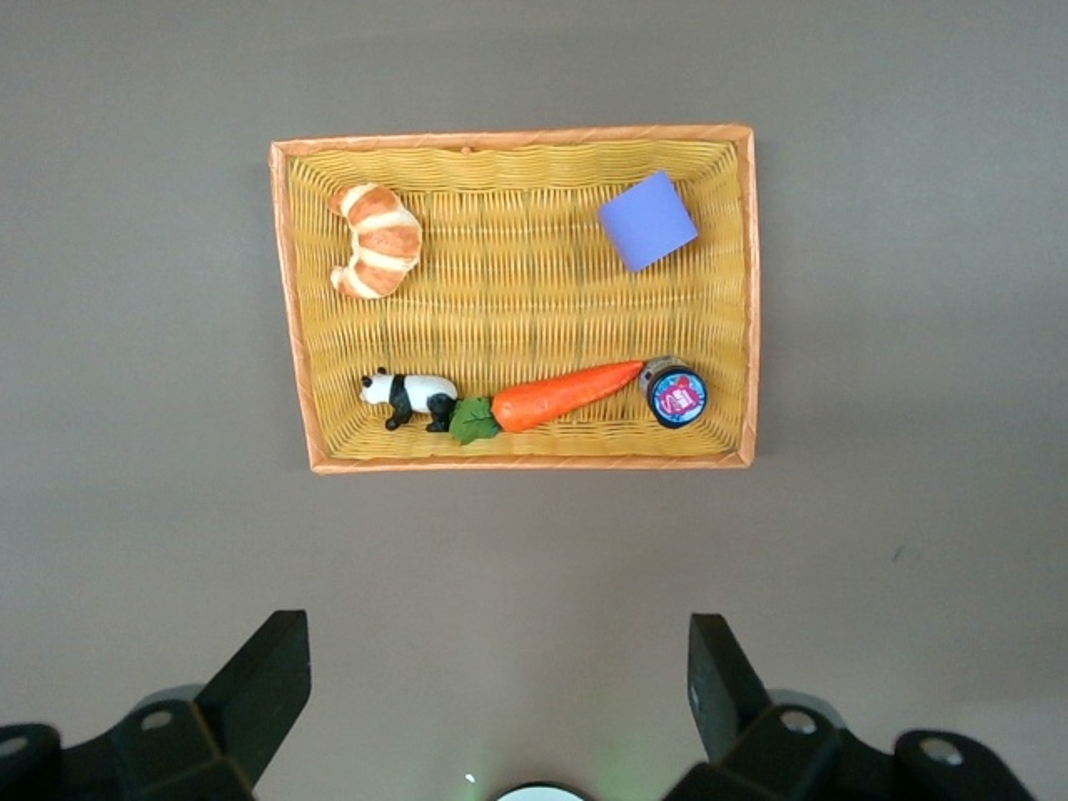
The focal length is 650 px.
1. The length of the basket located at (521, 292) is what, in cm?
39.7 centimetres
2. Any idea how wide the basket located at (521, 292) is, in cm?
27.8 centimetres
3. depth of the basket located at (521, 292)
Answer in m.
0.601 metres
